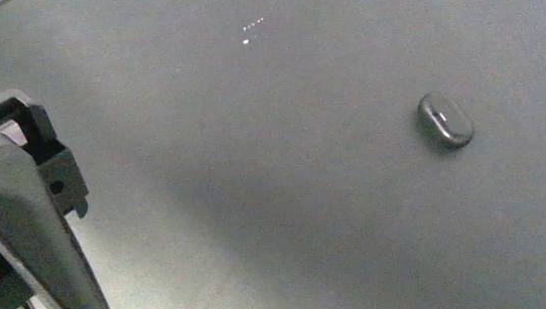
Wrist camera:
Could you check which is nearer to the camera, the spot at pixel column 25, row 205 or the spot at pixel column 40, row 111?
Should be the spot at pixel column 25, row 205.
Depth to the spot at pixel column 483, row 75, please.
50.5cm from the camera.
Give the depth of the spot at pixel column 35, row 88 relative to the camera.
About 50.4cm.
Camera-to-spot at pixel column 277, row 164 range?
Its depth is about 45.9cm.
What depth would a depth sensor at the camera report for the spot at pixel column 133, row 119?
Approximately 48.3cm.
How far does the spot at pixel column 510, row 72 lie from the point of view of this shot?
Roughly 50.7cm from the viewpoint.
